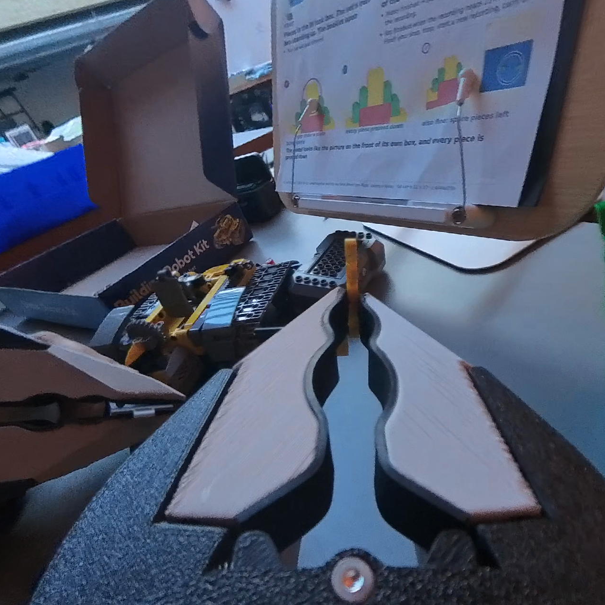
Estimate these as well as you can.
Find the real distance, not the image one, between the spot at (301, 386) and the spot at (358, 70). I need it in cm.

32.6cm.

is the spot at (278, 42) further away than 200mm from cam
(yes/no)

Yes.

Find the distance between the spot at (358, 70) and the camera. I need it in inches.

13.1in.

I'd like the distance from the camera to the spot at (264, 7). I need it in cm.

289.4cm.

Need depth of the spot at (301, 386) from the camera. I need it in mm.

90mm.

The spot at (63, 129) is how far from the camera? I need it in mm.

1618mm.

